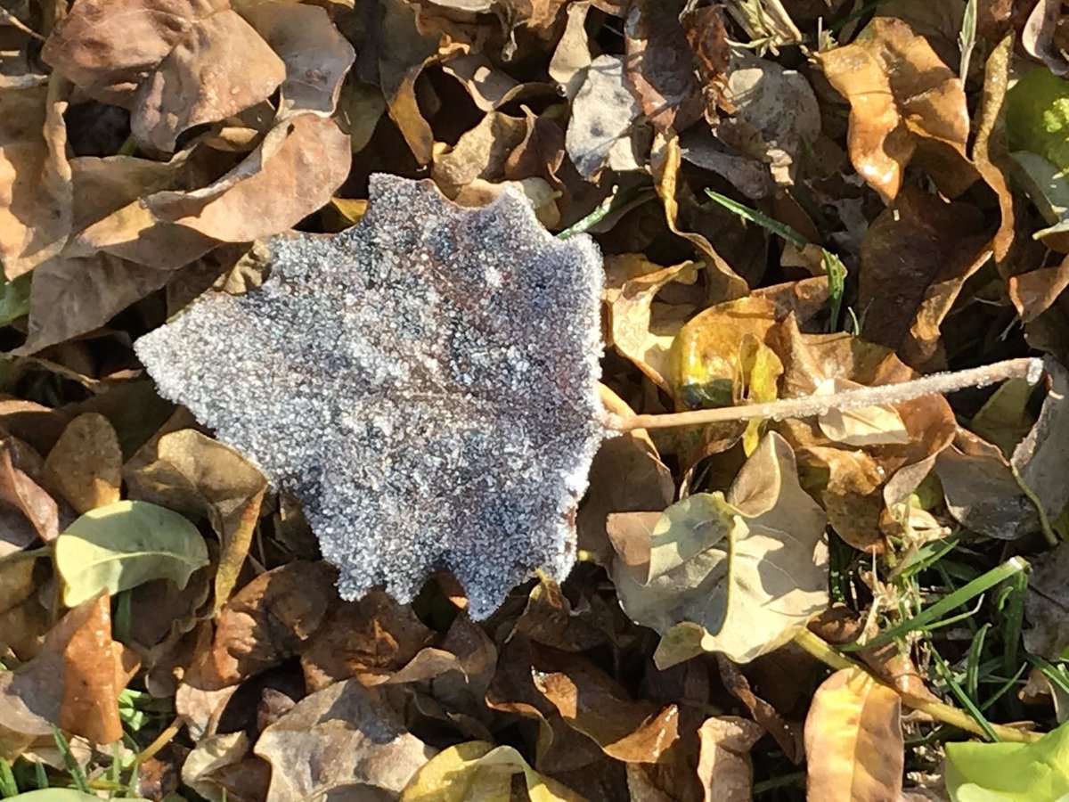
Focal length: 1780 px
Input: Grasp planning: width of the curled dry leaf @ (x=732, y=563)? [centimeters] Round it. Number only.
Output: 3
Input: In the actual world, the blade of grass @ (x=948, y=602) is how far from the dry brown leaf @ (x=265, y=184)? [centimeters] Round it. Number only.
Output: 11
